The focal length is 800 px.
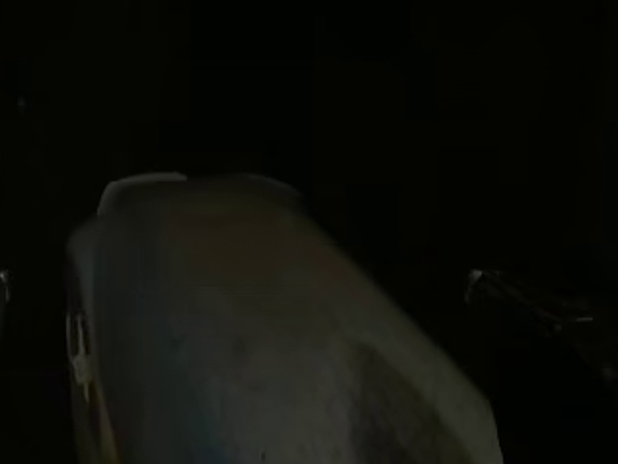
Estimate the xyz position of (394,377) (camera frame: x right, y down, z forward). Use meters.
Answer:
(0.013, 0.023, 0.131)

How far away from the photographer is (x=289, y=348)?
0.14m

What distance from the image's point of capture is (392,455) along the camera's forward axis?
11.8cm

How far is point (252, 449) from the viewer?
0.385ft

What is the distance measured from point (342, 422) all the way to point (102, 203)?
12.30 inches

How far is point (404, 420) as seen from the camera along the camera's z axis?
0.12 meters

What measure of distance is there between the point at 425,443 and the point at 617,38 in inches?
20.47

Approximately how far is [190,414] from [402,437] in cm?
3.4

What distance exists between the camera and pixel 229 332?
0.15 metres

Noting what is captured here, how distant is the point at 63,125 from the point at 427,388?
354 mm

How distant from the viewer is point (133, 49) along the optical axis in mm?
452

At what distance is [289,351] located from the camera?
138mm

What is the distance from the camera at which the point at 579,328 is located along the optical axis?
0.303 ft

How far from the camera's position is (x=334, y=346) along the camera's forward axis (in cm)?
13.8

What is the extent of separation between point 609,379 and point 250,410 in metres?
0.06

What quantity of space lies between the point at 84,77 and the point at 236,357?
343 millimetres

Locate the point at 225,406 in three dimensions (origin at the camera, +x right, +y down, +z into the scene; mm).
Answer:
(-14, 28, 127)

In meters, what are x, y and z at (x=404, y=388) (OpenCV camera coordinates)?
(0.015, 0.025, 0.128)
